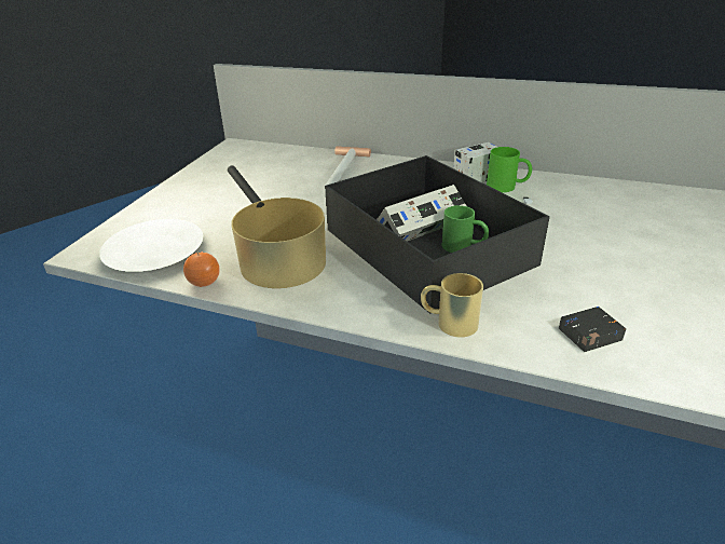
From where the picture was taken, the plate near 151,245 is about 1.33 metres away.
The z-distance from the camera to the hammer near 346,160 is 1.67 metres.
The camera is separated from the mug near 460,228 by 1.23 metres.
Measured point to point, the surface at 358,446 and the mug near 460,228 are 1.03 metres apart.
Weighing the surface at 358,446 against the surface at 480,277 for camera distance, the nearer is the surface at 480,277.
